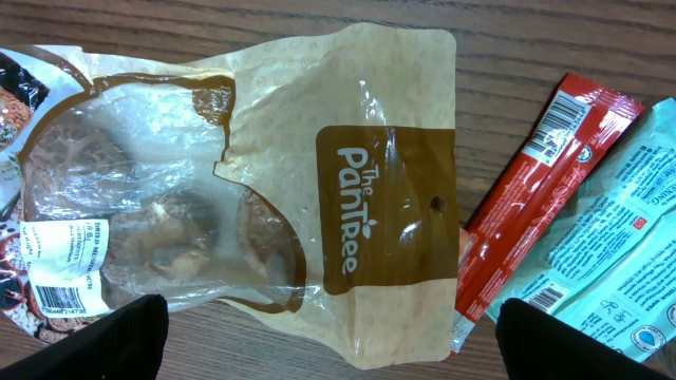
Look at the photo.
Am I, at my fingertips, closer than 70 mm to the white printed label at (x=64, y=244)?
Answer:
nope
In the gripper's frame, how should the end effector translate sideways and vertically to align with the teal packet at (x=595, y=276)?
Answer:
right: 122 mm / down: 33 mm
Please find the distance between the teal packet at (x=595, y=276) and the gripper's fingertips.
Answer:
139 mm
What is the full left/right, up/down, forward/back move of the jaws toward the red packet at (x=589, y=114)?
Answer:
right: 114 mm / up: 38 mm / forward: 82 mm
